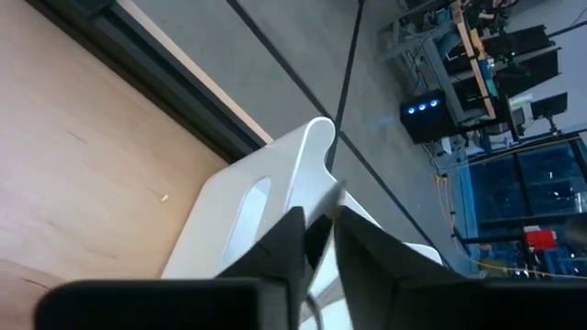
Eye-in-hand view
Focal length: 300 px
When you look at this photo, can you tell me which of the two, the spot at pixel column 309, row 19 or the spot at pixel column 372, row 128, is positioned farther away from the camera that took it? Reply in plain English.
The spot at pixel column 372, row 128, I'd say.
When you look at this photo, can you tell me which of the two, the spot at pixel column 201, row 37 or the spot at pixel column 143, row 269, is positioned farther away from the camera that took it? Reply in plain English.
The spot at pixel column 201, row 37, I'd say.
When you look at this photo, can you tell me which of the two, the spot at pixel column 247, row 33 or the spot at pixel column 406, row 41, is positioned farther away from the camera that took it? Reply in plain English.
The spot at pixel column 406, row 41, I'd say.
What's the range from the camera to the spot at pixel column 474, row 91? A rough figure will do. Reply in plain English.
3.2 meters from the camera.
